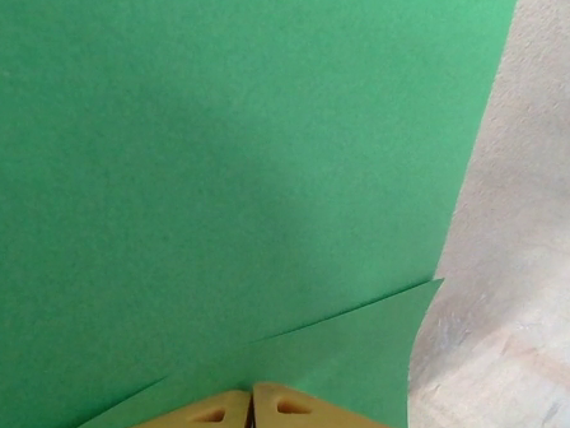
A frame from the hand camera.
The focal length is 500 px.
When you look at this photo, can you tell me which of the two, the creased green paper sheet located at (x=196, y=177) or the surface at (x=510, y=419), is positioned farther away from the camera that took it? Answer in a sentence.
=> Of the creased green paper sheet located at (x=196, y=177) and the surface at (x=510, y=419), the one farther from the camera is the surface at (x=510, y=419).
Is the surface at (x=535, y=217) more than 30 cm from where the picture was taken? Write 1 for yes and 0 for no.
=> 0
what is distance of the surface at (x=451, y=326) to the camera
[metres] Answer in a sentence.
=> The surface at (x=451, y=326) is at a depth of 0.144 m.
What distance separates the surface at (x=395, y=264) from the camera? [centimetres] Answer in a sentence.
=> The distance between the lens and the surface at (x=395, y=264) is 10.9 cm.
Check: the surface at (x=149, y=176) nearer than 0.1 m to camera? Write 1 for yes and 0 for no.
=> 1
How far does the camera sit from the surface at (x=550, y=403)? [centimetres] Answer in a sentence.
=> From the lens, the surface at (x=550, y=403) is about 27.9 cm away.
